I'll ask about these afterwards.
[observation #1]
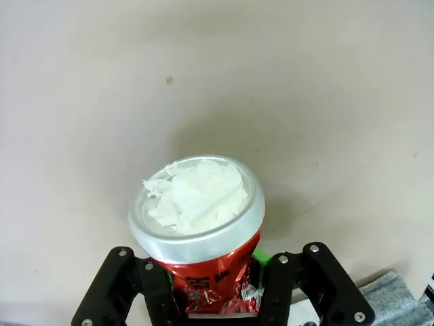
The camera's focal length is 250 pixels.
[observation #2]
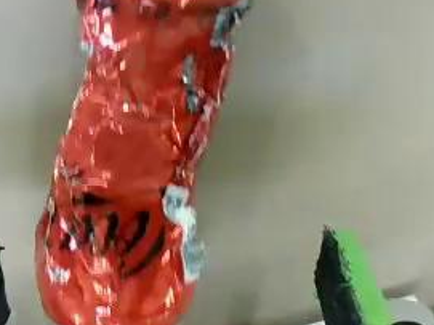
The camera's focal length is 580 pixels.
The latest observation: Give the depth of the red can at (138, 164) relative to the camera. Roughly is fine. 16 centimetres
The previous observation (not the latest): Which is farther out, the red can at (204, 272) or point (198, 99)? Point (198, 99)
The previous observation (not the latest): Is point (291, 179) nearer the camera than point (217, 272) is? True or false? False
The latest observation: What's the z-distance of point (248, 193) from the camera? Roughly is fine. 22 centimetres
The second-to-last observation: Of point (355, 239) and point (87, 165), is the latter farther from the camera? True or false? False
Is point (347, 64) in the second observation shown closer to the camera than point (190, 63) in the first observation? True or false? False
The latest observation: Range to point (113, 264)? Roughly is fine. 17 centimetres
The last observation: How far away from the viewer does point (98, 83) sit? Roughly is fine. 15 centimetres
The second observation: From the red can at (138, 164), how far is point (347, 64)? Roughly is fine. 9 centimetres
